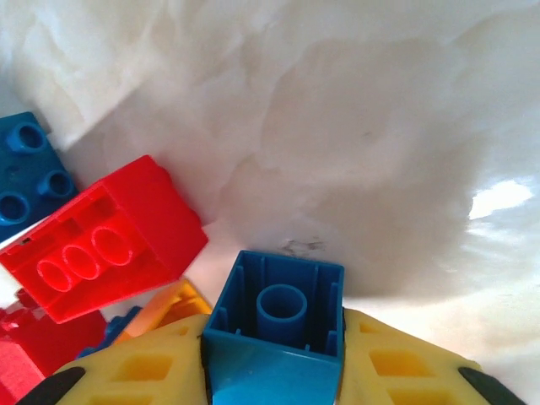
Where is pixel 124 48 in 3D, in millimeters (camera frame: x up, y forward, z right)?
(41, 86, -38)

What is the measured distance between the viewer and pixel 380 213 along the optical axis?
8.6 cm

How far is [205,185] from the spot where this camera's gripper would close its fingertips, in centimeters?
4.6

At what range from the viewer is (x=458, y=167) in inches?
2.96

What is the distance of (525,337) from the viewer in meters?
0.09

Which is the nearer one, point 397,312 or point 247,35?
point 247,35

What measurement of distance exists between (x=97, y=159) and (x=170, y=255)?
0.05 m

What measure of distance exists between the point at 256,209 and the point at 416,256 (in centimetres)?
4.6

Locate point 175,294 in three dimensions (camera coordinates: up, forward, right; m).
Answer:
(-0.030, 0.114, -0.032)

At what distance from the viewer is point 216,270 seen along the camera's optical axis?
0.11 m

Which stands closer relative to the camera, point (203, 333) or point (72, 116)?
point (203, 333)

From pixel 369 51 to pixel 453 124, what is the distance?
2.4 centimetres

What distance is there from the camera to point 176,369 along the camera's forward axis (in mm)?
63

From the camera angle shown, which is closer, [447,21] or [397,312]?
[447,21]

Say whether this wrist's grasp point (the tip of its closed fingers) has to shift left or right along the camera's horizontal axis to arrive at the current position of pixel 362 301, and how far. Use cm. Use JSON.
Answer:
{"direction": "right", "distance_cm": 2.7}

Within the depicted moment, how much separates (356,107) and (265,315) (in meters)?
0.05

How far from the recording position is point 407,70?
69 mm

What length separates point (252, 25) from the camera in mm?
74

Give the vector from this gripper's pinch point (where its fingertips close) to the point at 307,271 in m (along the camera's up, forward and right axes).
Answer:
(0.017, 0.002, 0.010)

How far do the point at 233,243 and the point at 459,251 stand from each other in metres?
0.06

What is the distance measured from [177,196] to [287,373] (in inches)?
2.15

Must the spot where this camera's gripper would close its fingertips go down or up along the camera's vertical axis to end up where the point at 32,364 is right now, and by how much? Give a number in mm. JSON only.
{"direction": "down", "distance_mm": 22}

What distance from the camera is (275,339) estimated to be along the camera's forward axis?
8.4 centimetres

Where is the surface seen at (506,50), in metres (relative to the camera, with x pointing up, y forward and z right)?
(0.030, 0.063, 0.045)

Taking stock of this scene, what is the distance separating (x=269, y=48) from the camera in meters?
0.07
